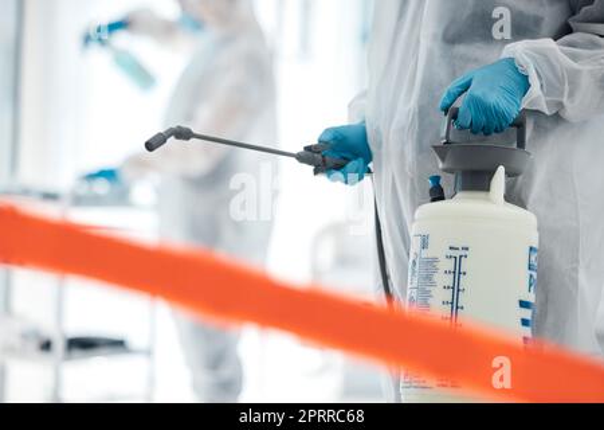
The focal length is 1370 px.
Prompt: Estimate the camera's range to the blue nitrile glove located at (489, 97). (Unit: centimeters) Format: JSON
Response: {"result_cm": 189.6}

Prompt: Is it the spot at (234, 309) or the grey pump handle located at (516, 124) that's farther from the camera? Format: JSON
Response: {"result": "grey pump handle located at (516, 124)"}

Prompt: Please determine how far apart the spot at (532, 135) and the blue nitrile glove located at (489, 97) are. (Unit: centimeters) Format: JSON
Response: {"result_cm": 21.2}

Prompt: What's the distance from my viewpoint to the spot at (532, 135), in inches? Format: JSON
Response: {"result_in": 82.0}

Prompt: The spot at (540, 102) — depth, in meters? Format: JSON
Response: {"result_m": 2.019}

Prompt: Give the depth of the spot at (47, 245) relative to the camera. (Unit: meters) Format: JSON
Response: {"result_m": 1.600}

